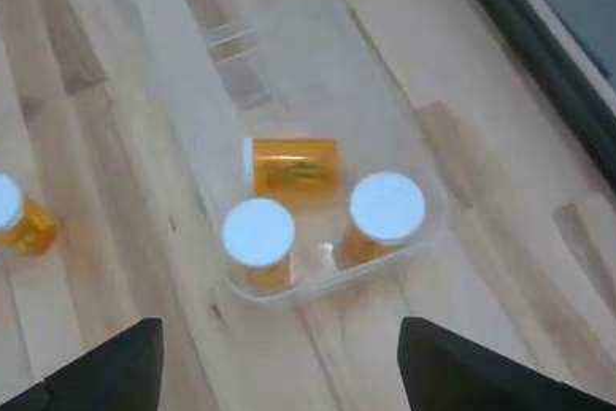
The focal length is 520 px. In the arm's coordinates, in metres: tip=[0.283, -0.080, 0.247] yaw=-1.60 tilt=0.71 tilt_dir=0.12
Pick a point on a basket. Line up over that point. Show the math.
Basket: at (335, 88)
Spot straight below the gripper: (296, 401)
Offset right in the image: about 0.040 m
Offset up in the image: about 0.248 m
Image right, in the arm's axes = (cos(yaw), sin(yaw)) = (cos(-1.60), sin(-1.60)) = (-0.029, -1.000)
Image up, in the arm's axes = (-sin(yaw), cos(yaw)) = (1.000, -0.029)
Move = offset right * image right + offset up * image up = 0.040 * (-0.029, -1.000) + 0.248 * (1.000, -0.029) = (0.247, -0.047) m
New position = tip + move = (0.283, -0.080) + (0.247, -0.047) = (0.530, -0.127) m
Distance to move = sqrt(0.247^2 + (-0.047)^2) = 0.251 m
Lined up before moving (within 0.02 m)? 0.251 >= 0.02, so no
